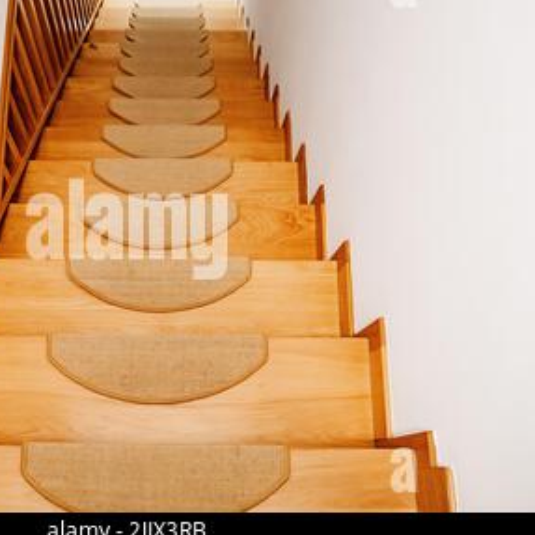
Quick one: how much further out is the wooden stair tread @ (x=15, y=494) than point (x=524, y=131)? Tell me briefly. 0.45 m, approximately.
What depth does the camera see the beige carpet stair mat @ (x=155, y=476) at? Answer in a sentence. The beige carpet stair mat @ (x=155, y=476) sits about 2.25 m away.
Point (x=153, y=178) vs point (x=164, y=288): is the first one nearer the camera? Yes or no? No.
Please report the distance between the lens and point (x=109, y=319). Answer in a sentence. It's 2.73 m away.
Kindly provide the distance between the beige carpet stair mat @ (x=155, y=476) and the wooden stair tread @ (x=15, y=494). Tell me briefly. Around 0.30 m.
